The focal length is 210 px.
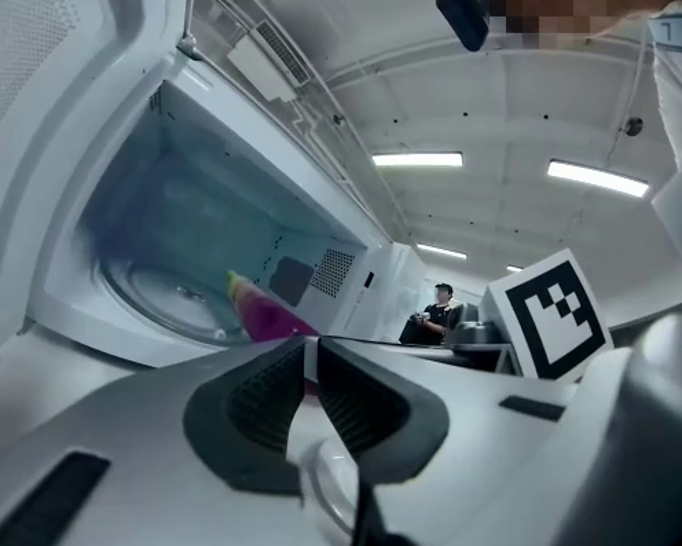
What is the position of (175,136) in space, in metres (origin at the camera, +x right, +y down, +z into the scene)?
(-0.199, -0.162, 0.170)

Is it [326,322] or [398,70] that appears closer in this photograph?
[326,322]

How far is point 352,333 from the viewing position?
292 mm

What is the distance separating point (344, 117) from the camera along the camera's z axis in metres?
2.149

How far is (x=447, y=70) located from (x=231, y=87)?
2.899m

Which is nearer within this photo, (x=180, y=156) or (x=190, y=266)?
(x=180, y=156)

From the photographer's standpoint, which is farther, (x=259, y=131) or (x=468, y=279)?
(x=468, y=279)

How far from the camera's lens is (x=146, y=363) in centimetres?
12.4

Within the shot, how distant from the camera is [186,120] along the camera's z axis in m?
0.125

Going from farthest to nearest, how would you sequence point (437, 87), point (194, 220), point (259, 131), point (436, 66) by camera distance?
point (437, 87) > point (436, 66) > point (194, 220) > point (259, 131)

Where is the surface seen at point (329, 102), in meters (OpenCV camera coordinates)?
(-0.106, -2.568, 2.516)

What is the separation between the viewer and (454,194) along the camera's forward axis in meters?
3.782

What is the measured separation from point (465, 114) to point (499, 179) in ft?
4.459

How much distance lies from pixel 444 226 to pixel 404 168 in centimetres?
218.2

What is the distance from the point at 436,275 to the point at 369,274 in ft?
19.663

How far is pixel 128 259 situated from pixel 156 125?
0.185m

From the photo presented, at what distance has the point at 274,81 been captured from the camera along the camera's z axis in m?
1.764

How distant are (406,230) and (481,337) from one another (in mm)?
5994

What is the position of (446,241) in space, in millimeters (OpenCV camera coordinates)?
(3104, -857, 5842)

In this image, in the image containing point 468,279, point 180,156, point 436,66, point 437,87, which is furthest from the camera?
point 468,279

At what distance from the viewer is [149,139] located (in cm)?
14.4

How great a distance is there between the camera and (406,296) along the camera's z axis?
1.035 feet

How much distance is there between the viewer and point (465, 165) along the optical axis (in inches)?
116.17
